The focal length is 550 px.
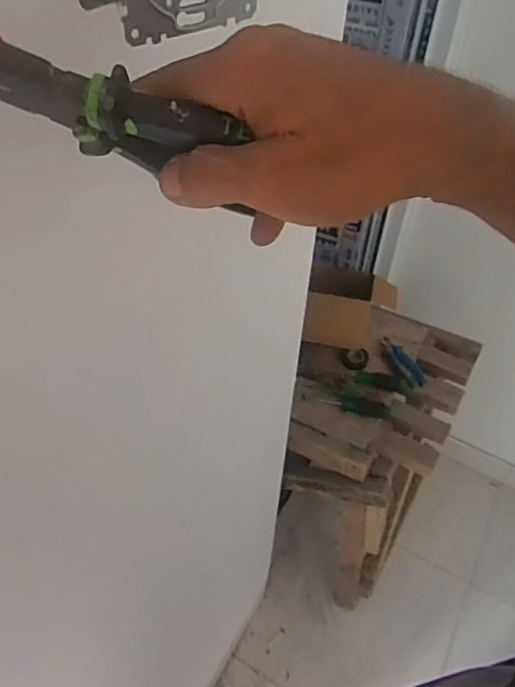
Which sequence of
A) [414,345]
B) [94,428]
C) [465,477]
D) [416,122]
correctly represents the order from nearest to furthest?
1. [416,122]
2. [94,428]
3. [414,345]
4. [465,477]

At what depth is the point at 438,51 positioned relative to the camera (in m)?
1.131

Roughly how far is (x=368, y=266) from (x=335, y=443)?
0.620m

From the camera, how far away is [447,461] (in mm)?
1856

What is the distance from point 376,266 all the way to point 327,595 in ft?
3.015

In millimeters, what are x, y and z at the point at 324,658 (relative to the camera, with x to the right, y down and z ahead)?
(169, 797, 1399)

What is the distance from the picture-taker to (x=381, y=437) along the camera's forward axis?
3.775 ft

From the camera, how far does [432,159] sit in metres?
0.199

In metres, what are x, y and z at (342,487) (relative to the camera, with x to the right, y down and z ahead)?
(0.175, 0.296, 1.133)

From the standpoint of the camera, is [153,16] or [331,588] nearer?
[153,16]

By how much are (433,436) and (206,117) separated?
108.1 cm

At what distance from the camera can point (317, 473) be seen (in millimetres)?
1146

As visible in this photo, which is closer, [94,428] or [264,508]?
[94,428]

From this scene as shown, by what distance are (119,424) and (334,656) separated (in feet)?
3.068

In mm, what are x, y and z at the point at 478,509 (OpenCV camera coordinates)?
(721, 541, 1805)

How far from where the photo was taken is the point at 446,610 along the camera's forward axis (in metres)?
1.488

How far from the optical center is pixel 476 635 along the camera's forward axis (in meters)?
1.302

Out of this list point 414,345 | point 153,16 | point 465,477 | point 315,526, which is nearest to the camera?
point 153,16

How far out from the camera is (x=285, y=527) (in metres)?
1.590

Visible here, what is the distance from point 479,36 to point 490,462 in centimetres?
122.1

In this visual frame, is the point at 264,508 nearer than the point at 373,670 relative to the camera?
Yes

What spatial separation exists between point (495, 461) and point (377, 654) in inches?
27.28

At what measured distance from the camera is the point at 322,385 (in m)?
1.191
